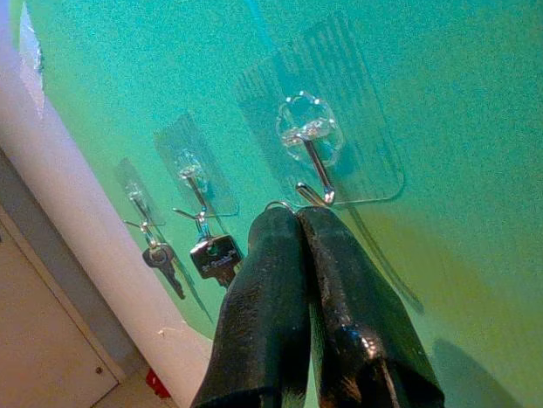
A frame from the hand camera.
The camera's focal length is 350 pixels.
(1) Please tell me the depth of the spot at pixel (470,266) as seen from the camera. Roughly is fine.
Solution: 4 inches
(2) Please tell me the depth of the spot at pixel (116,39) as seen from the camera. Roughly is fine.
Solution: 7 inches
(3) Please tell me the depth of the spot at pixel (261,24) as seen from the camera. Roughly is fine.
Solution: 4 inches
